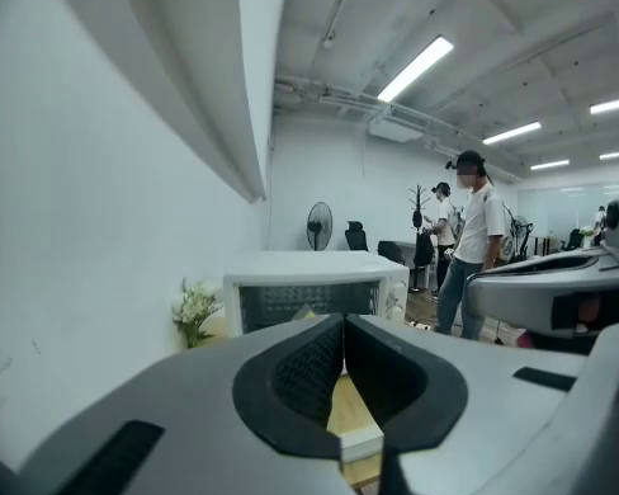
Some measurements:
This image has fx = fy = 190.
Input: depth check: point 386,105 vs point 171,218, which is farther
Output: Point 386,105.
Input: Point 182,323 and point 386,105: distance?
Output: 3.50 metres.
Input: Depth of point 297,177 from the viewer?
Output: 3.06 metres.
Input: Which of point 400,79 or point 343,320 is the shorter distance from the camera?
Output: Point 343,320.
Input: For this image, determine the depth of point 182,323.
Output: 0.49 metres.
